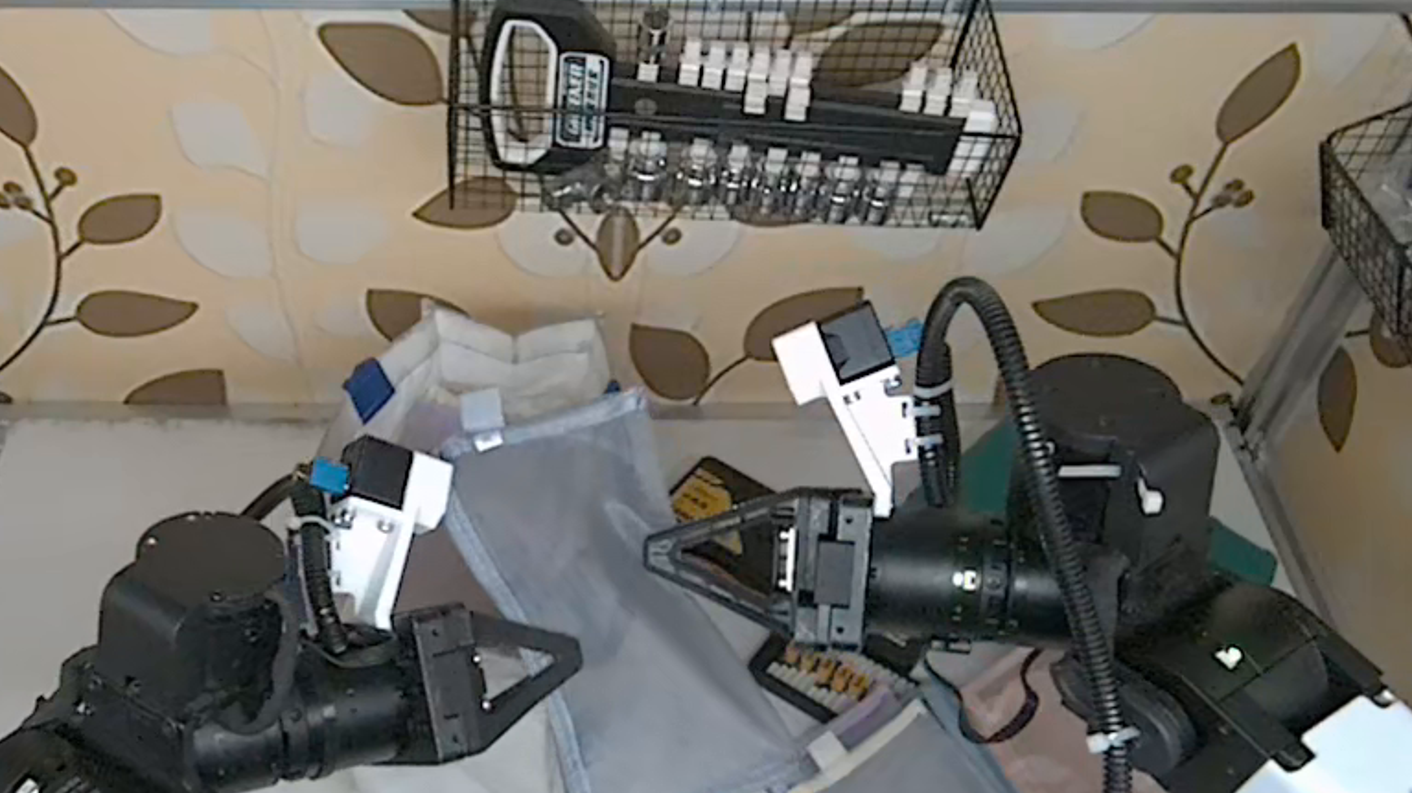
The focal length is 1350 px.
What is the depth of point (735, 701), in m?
0.66
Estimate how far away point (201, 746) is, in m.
0.51
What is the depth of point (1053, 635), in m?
0.56
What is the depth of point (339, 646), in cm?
56.8
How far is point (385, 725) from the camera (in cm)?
57.5
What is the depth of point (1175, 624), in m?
0.53
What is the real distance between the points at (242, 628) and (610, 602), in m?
0.22
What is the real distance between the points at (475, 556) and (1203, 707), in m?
0.32
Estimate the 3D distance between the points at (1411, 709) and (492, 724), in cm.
35.5
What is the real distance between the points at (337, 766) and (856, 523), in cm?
23.8
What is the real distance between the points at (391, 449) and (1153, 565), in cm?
32.0
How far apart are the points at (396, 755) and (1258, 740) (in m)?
0.34
